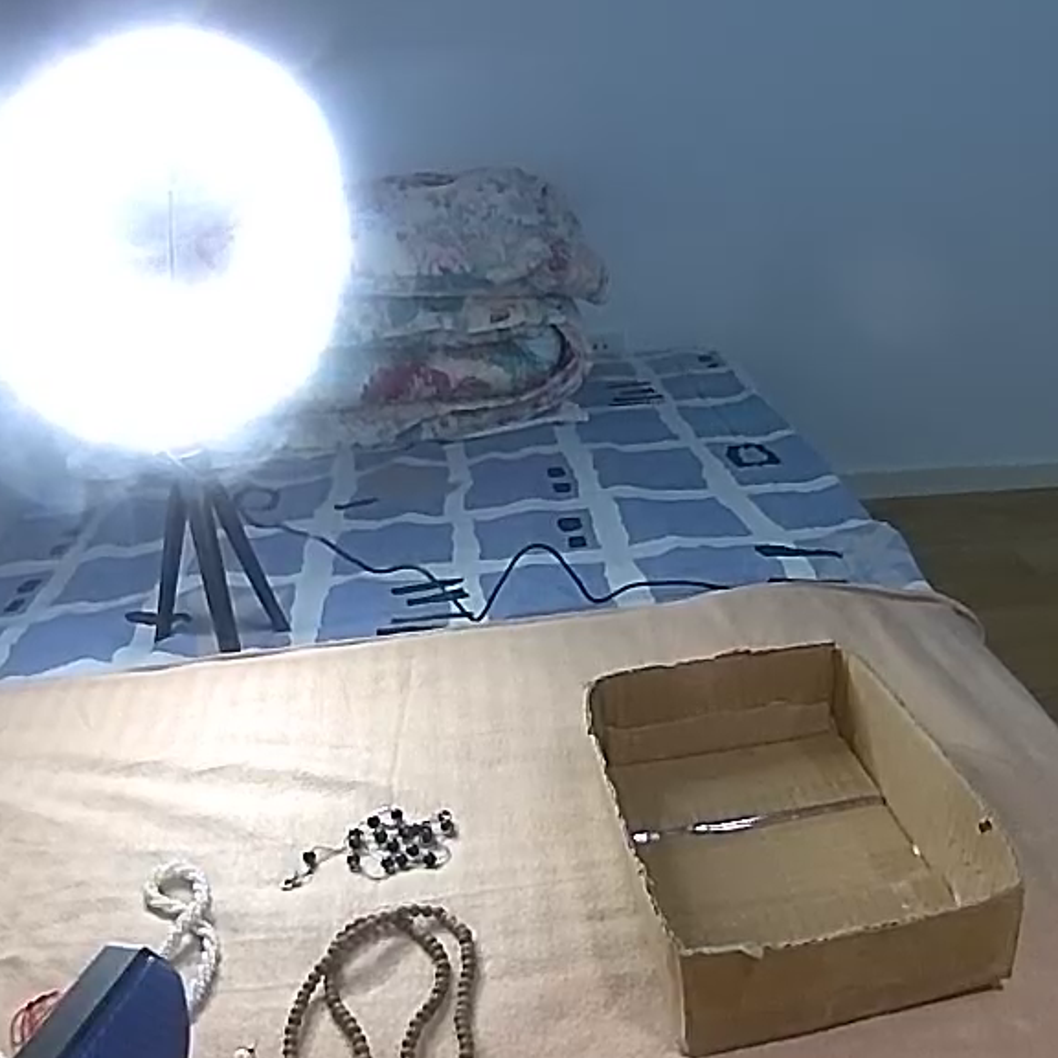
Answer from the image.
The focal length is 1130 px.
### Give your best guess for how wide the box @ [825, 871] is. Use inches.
7.1

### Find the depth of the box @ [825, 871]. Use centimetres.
59.0

